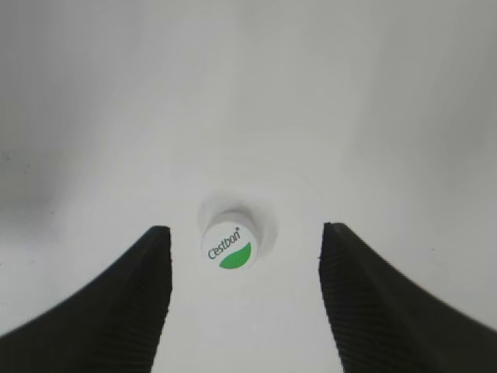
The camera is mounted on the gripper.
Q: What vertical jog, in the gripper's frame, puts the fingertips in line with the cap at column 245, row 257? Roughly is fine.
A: Down: 5 cm.
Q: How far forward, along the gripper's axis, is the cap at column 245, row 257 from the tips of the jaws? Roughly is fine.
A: Approx. 6 cm.
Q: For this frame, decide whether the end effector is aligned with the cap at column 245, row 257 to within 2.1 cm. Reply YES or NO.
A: NO
